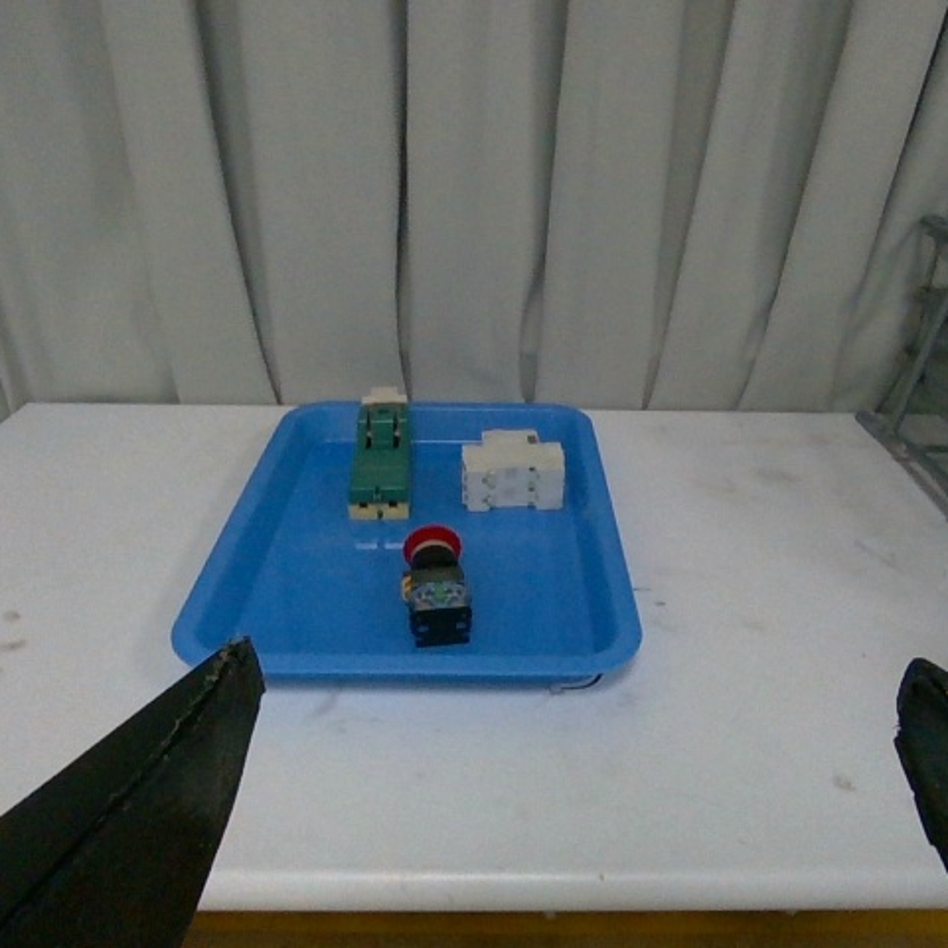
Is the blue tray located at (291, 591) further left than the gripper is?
yes
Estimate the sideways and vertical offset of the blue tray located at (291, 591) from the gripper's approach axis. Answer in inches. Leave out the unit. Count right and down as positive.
[-5.6, 9.8]
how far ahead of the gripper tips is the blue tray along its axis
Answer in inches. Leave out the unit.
13.2
